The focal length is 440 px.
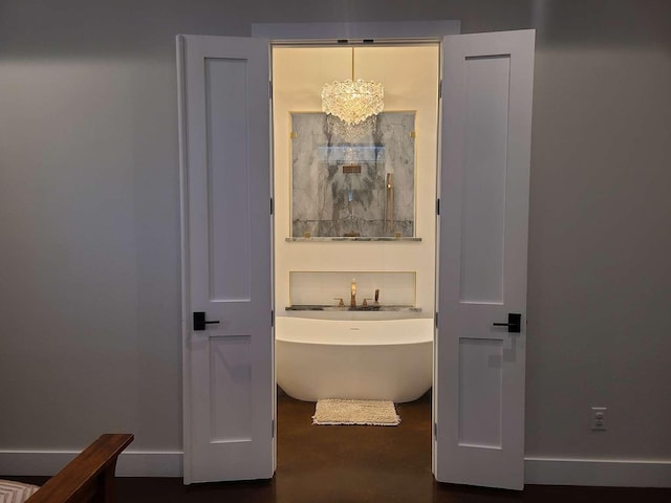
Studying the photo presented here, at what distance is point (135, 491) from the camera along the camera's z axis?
234 cm

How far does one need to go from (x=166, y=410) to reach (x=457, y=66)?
2420mm

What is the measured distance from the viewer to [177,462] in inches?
97.3

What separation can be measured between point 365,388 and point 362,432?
47cm

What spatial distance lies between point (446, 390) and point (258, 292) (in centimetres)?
112

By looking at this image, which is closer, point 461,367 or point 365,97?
point 461,367

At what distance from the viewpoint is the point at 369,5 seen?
2.32 metres

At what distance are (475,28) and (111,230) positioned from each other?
2250mm

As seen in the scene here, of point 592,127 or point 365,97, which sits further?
point 365,97

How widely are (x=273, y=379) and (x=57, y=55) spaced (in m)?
2.12

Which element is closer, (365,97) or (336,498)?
(336,498)

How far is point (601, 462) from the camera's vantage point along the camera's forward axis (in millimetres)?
2389

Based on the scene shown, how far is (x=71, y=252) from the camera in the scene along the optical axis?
246 cm

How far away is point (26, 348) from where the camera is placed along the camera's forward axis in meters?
2.48

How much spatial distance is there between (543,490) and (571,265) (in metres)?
1.21

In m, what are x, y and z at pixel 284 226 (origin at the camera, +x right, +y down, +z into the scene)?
(-0.48, -0.23, 4.19)

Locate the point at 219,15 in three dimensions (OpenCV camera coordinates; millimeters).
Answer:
(-622, -1269, 2357)

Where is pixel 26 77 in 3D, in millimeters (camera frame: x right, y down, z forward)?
(-1678, -949, 2387)

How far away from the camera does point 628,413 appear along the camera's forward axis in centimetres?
238

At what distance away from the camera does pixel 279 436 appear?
298 cm

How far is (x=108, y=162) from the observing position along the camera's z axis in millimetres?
2418
